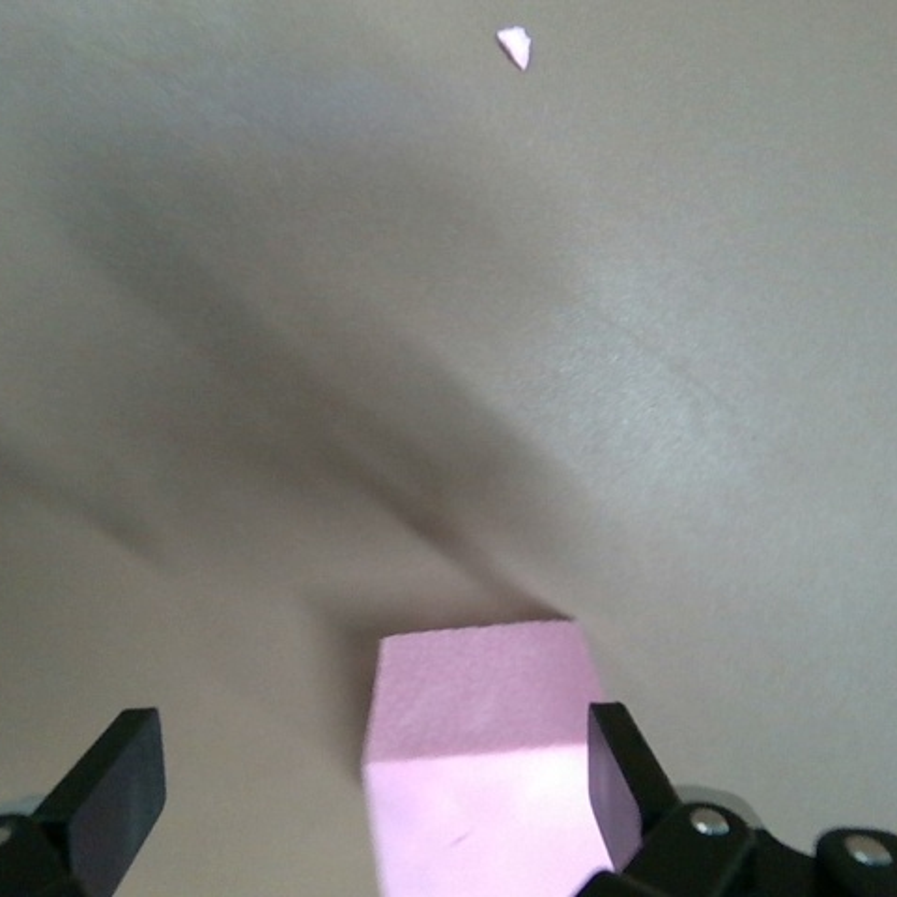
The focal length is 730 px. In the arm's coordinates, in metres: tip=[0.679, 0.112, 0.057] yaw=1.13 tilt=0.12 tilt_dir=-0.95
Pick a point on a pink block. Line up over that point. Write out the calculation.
Pink block: at (481, 759)
Spot straight below the gripper: (399, 603)
Offset right in the picture ≈ 0.023 m
Offset up in the picture ≈ -0.012 m
Picture right, in the arm's axes = (cos(yaw), sin(yaw)) = (cos(1.13), sin(1.13)) = (0.427, 0.904)
Picture up, in the arm's axes = (-sin(yaw), cos(yaw)) = (-0.904, 0.427)
Move = offset right × picture right + offset up × picture up = 0.023 × (0.427, 0.904) + (-0.012) × (-0.904, 0.427) = (0.021, 0.016) m
New position = tip + move = (0.679, 0.112) + (0.021, 0.016) = (0.700, 0.128) m
Distance to move = √(0.021² + 0.016²) = 0.026 m
Lined up to begin with (within 0.02 m)? 0.026 ≥ 0.02, so no
